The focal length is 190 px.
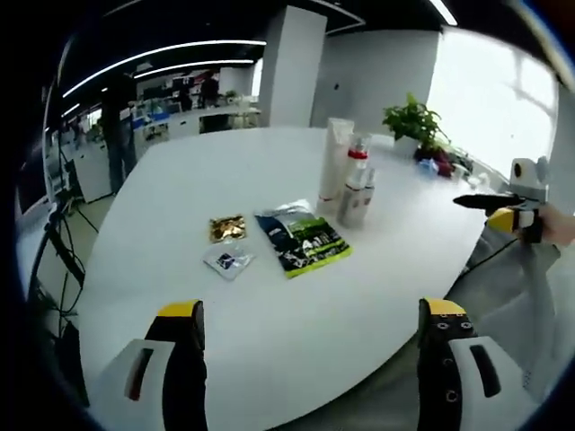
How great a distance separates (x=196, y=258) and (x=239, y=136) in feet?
2.495

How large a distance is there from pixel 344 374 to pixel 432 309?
14.4 centimetres

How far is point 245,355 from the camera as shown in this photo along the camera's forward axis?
6.27 inches

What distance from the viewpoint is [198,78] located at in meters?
2.972

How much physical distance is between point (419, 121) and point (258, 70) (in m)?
5.337

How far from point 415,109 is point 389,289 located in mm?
1043

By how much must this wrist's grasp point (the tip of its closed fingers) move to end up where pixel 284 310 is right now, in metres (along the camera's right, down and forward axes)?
(-0.023, 0.058, 0.089)

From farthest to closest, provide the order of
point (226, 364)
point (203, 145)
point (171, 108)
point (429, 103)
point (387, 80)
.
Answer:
point (171, 108)
point (387, 80)
point (429, 103)
point (203, 145)
point (226, 364)

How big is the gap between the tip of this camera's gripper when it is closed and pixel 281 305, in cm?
11.0

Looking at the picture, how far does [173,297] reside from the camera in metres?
0.192

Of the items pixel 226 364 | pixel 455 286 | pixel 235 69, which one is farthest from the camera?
pixel 235 69

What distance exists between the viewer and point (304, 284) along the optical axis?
247mm

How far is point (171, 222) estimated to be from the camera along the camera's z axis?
0.992 feet

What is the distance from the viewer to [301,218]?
1.162ft

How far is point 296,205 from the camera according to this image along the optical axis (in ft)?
1.288

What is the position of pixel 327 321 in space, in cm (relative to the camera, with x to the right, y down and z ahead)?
(2.6, 12.1, 20.7)

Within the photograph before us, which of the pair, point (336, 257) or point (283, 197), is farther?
point (283, 197)

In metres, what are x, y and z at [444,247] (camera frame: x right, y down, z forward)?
(0.312, 0.059, 0.342)

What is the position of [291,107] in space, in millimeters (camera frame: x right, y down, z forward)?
(-210, -1682, 2452)

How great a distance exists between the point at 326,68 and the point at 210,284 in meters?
3.794

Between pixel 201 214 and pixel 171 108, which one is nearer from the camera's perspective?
pixel 201 214

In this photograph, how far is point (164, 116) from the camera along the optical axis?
178.6 cm

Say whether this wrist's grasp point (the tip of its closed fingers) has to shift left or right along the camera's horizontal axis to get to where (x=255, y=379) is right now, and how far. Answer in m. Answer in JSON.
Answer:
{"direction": "left", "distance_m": 0.049}

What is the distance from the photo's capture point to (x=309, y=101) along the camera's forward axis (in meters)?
2.527

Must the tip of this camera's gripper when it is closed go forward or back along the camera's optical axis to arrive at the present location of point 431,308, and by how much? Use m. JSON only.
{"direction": "back", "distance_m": 0.048}

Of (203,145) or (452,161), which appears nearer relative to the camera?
(203,145)

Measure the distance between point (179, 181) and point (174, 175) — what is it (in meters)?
0.059
